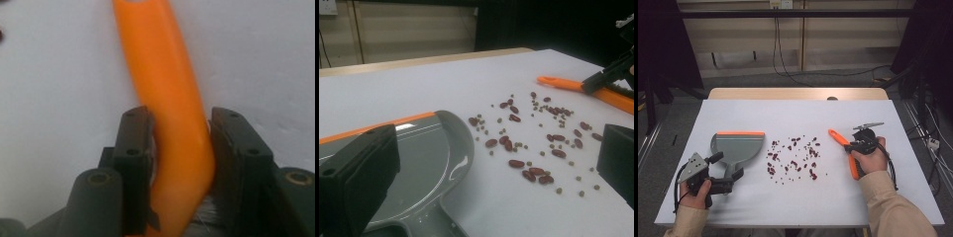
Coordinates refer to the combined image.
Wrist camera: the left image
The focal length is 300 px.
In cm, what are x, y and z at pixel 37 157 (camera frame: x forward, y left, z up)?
(11.7, 4.8, -1.5)

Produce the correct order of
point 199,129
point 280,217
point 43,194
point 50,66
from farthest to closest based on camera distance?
point 50,66 → point 43,194 → point 199,129 → point 280,217

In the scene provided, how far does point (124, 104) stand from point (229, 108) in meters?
0.04

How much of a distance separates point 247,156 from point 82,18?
0.352 feet

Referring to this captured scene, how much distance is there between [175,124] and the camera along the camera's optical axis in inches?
3.58

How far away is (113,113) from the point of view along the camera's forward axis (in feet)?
0.40

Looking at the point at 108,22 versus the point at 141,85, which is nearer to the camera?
the point at 141,85

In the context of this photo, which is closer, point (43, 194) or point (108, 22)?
point (43, 194)

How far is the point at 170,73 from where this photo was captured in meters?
0.10

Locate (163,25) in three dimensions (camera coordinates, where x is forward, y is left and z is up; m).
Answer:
(0.101, -0.002, 0.032)

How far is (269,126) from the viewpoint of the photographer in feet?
0.38

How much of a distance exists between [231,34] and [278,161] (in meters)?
0.06

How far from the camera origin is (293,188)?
6.4 centimetres

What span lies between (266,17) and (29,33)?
0.11 meters

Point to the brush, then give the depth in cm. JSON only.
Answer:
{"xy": [164, 79], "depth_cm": 9.4}

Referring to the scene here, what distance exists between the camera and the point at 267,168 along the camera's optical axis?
0.230 ft

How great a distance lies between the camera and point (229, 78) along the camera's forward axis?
0.12 metres

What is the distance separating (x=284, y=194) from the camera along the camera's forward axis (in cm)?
6.3
